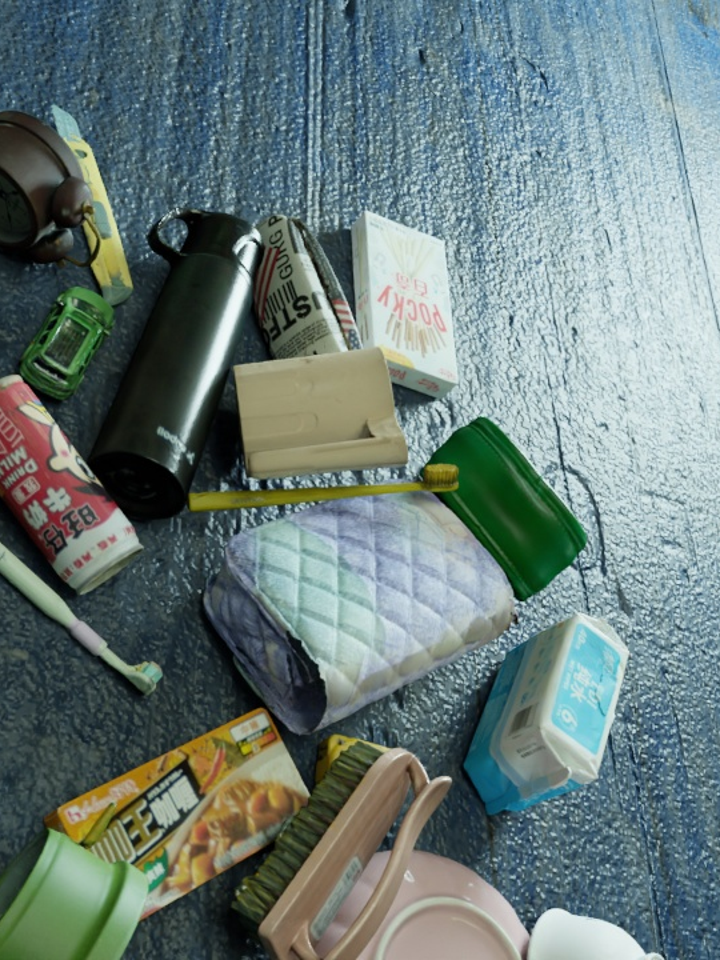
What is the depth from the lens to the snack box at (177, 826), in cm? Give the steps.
Edges: (47, 826), (270, 715)
True span parallel to the image plane ≈ 14.6 cm
Span in pixels = √((270 − 47)² + (826 − 715)²) = 249 px
Focal length ≈ 1220 px
Depth = focal length × true span / span in pixels = 1220 × 14.6 / 249 = 71.5 cm
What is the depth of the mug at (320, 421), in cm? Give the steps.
Edges: (239, 423), (394, 404)
True span parallel to the image plane ≈ 10.6 cm
Span in pixels = √((394 − 239)² + (423 − 404)²) = 156 px
Depth = focal length × true span / span in pixels = 1220 × 10.6 / 156 = 82.9 cm
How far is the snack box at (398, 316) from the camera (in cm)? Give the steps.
Edges: (396, 222), (409, 388)
True span parallel to the image plane ≈ 14.1 cm
Span in pixels = √((409 − 396)² + (388 − 222)²) = 167 px
Depth = focal length × true span / span in pixels = 1220 × 14.1 / 167 = 103.0 cm
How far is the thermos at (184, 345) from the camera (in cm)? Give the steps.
Edges: (216, 212), (132, 519)
True span parallel to the image plane ≈ 21.9 cm
Span in pixels = √((216 − 132)² + (519 − 212)²) = 318 px
Depth = focal length × true span / span in pixels = 1220 × 21.9 / 318 = 84.0 cm
